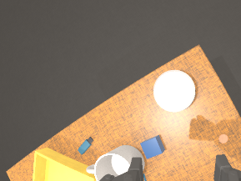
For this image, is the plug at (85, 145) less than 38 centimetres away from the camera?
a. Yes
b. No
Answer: b. No
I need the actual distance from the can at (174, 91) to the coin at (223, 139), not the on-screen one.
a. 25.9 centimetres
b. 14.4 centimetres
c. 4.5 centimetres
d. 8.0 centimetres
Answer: b. 14.4 centimetres
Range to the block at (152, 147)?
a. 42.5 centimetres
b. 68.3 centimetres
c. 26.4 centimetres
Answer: a. 42.5 centimetres
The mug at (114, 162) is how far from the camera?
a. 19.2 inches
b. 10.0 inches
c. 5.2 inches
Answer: a. 19.2 inches
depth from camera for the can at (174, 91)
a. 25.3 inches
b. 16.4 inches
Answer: b. 16.4 inches
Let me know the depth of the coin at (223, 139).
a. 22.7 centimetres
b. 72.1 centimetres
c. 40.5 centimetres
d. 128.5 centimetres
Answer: c. 40.5 centimetres
